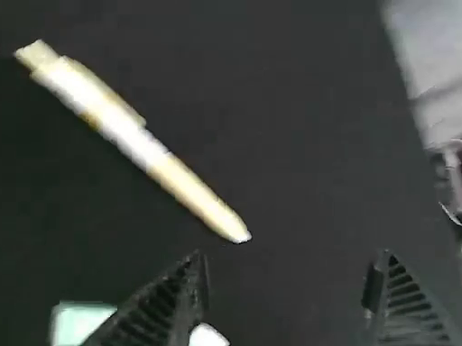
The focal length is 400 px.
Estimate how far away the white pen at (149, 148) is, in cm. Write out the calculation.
True size ~ 15.0 cm
Endpoints: (27, 46), (249, 233)
Size in the image = sqrt((249 - 27)**2 + (233 - 46)**2) = 290 px
Distance = focal length * true size / size in the image = 400 * 15.0 / 290 = 20.7 cm
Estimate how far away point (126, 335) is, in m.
0.098
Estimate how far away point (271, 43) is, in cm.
26.3
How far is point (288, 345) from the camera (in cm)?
26.2
